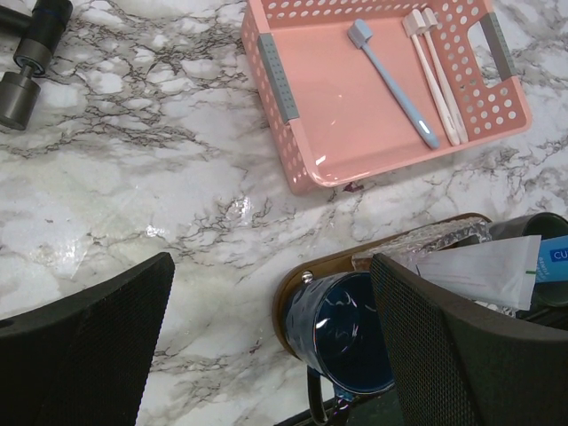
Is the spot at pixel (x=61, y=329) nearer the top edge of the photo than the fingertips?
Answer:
no
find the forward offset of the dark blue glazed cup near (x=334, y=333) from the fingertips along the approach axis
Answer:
about 4.6 centimetres
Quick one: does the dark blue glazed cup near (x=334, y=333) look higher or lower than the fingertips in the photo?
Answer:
lower
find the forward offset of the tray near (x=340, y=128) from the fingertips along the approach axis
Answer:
about 25.8 centimetres
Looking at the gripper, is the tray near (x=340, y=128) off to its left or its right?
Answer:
right
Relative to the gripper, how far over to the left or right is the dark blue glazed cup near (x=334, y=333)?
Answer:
right by 5.2 centimetres
